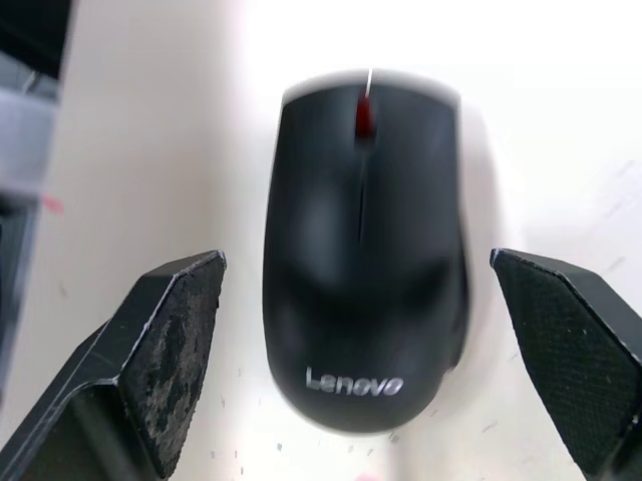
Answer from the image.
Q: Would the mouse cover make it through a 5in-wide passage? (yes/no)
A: yes
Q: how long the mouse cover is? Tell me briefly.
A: Looks like 4.0in.
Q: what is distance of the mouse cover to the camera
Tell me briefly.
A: It's roughly 4.1in from the lens.
